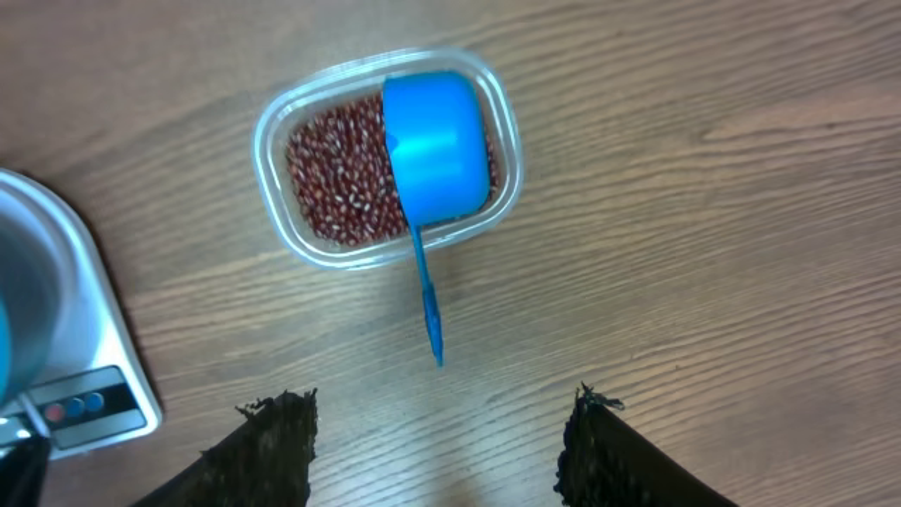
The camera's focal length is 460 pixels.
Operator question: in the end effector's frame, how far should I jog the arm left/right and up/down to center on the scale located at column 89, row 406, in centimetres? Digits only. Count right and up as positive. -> -26.7, -17.3
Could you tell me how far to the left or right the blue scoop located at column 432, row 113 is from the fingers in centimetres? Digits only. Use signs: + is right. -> -0.8
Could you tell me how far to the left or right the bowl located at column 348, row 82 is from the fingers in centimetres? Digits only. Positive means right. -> -6.1
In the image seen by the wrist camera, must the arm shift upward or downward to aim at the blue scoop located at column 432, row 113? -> up
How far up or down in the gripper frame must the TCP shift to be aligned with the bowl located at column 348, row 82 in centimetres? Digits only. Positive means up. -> 5.0
